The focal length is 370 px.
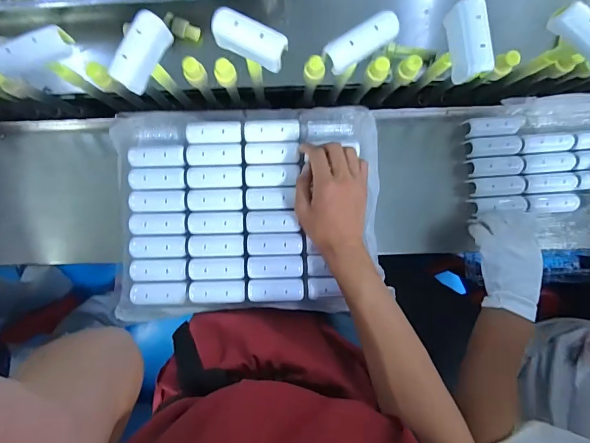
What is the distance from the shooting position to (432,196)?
658 mm

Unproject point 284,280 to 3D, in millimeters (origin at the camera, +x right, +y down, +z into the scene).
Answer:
(-15, 81, 513)

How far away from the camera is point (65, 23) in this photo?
0.629 m

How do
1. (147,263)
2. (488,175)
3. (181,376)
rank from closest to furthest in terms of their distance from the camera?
(181,376), (147,263), (488,175)

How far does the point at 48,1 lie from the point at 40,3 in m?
0.012

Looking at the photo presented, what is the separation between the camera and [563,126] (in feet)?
1.989

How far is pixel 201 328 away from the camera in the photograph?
50.4cm

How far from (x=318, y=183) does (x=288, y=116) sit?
5.63 inches

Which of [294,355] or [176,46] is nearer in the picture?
[294,355]

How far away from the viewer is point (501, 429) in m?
0.483

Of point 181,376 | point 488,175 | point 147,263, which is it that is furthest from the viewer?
point 488,175

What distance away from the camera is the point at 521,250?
526 mm

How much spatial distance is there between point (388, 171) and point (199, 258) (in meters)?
0.374

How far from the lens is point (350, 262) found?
46.0 cm

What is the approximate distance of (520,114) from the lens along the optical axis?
63.1 centimetres

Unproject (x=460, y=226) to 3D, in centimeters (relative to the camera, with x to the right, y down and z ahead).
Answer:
(27.6, 0.8, 63.9)

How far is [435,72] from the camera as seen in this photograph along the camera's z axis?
477mm

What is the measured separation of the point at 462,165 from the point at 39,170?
71.4 centimetres

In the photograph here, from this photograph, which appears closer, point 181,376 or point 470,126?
point 181,376

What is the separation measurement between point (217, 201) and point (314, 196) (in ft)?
0.454

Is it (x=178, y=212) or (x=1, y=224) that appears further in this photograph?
(x=1, y=224)

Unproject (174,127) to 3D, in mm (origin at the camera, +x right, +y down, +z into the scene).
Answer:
(-173, -134, 514)

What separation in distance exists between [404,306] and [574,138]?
0.497 metres
